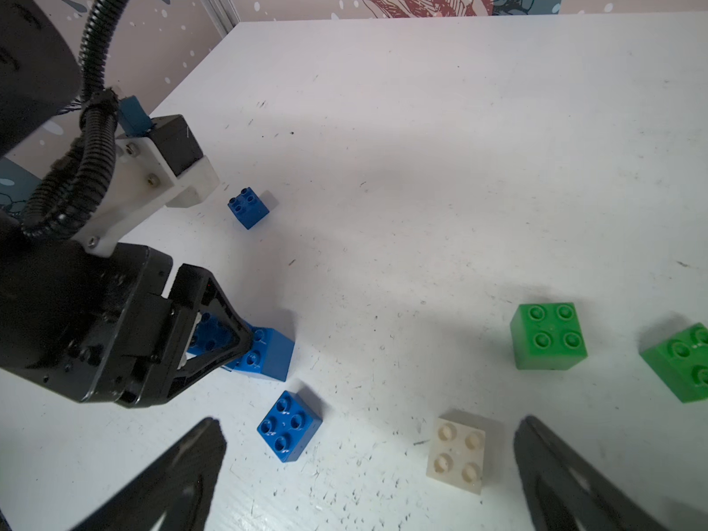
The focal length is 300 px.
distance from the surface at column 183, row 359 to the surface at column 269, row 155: 29.8 centimeters.
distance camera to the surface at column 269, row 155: 39.8 centimeters.
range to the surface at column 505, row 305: 22.9 centimeters.
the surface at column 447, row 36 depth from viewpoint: 41.2 centimeters.
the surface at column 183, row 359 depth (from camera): 16.2 centimeters.
